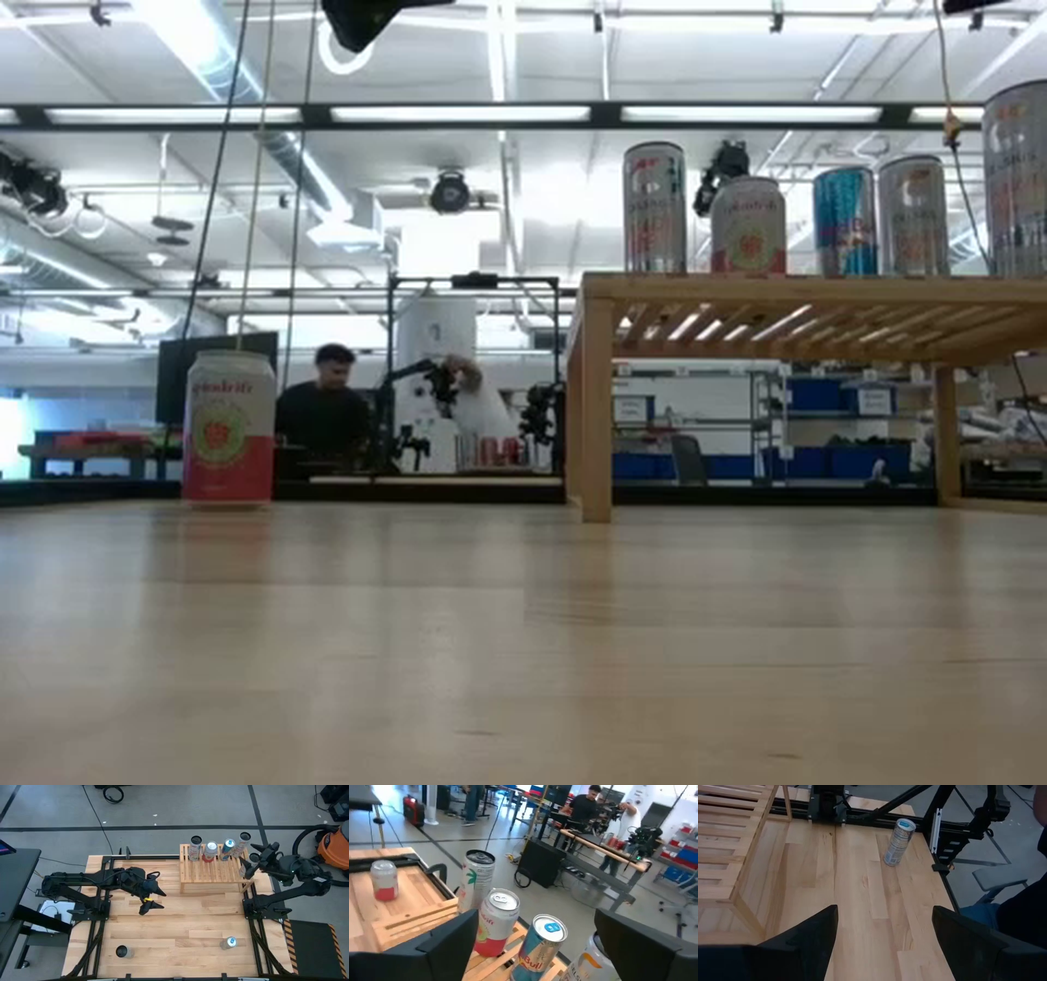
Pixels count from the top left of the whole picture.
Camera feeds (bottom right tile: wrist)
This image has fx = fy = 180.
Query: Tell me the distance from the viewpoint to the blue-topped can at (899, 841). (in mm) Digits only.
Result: 469
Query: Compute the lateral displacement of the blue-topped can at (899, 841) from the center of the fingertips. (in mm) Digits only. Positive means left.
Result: -57
